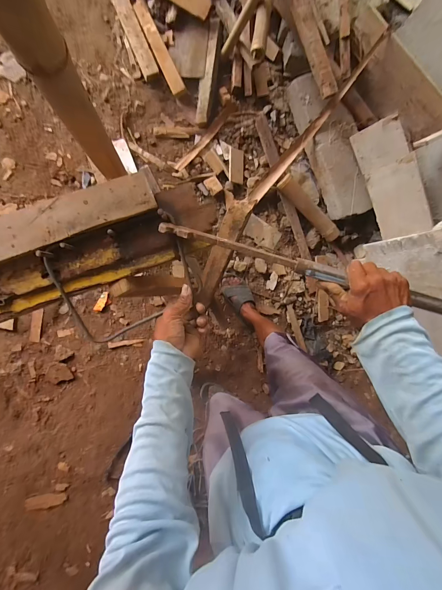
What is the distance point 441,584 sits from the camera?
0.568 feet

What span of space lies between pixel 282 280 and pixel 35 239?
3.433ft

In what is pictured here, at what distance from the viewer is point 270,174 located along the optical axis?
1.216 meters

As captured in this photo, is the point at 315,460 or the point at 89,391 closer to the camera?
the point at 315,460

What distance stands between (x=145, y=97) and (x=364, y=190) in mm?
992

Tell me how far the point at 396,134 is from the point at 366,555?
4.224 ft

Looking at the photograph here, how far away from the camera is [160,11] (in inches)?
45.11

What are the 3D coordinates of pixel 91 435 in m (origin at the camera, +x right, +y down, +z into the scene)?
(-0.567, 0.613, 1.251)

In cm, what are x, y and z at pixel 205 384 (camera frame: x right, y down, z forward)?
(-7.3, 41.0, 131.8)

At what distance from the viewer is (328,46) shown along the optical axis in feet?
3.624

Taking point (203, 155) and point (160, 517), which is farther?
point (203, 155)

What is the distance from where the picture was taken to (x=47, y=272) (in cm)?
45.3

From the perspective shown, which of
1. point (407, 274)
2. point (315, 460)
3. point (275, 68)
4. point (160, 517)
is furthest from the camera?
point (275, 68)

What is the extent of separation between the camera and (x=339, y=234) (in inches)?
51.33

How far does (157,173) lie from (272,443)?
110.4 cm

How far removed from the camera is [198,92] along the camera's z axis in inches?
47.17

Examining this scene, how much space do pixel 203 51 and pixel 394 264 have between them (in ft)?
3.758

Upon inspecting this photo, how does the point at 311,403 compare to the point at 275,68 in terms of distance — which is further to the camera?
the point at 275,68

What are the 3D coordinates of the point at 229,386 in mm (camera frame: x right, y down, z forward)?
(39, 422, 1326)

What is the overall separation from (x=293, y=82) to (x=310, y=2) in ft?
0.753

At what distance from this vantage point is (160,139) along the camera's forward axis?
3.973 ft

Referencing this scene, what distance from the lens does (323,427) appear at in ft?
1.592

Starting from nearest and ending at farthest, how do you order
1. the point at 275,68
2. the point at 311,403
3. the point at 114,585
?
the point at 114,585 < the point at 311,403 < the point at 275,68
